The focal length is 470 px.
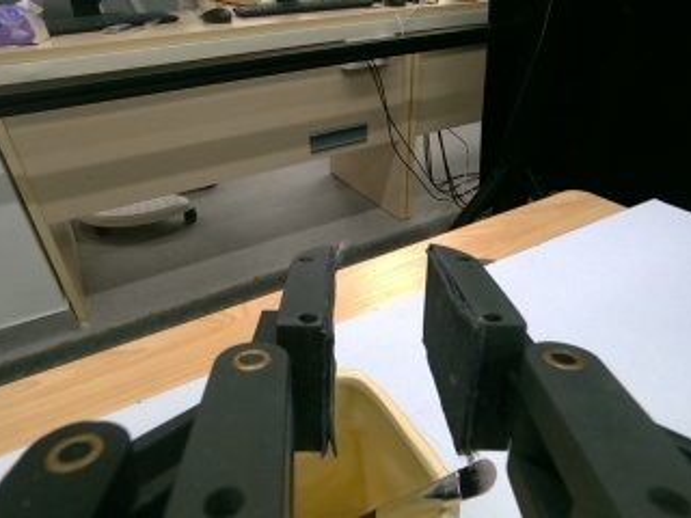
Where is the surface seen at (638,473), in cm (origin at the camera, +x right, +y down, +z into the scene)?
(3.1, 2.3, 5.0)

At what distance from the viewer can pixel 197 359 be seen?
0.393 m

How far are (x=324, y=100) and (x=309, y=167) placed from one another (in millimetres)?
885

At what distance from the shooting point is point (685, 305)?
0.404 m

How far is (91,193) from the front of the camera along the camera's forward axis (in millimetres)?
1248

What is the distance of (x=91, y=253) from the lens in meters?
1.695

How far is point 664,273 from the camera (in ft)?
1.459

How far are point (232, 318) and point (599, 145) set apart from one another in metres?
1.337

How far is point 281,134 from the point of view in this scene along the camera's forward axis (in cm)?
144.3

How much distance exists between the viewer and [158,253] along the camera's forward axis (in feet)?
5.514

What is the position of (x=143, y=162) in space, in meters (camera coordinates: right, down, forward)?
(-0.560, -0.267, 1.281)

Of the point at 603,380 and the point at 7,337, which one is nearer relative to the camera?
the point at 603,380

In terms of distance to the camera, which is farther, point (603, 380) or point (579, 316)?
point (579, 316)

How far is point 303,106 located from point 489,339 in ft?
4.729

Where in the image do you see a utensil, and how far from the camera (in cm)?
[463, 480], 14.8 cm

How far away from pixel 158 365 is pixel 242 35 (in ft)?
3.451

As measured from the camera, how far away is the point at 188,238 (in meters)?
1.763
